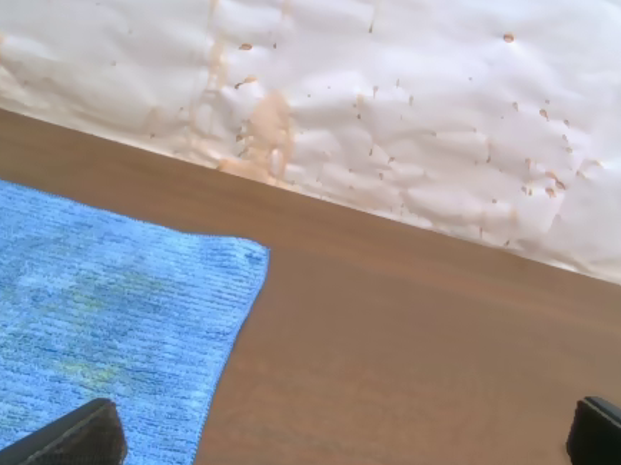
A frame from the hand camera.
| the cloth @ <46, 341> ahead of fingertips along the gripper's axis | 6.3 in |
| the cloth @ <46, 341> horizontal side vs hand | Left |
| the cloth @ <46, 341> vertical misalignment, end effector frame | Down: 4.3 in |
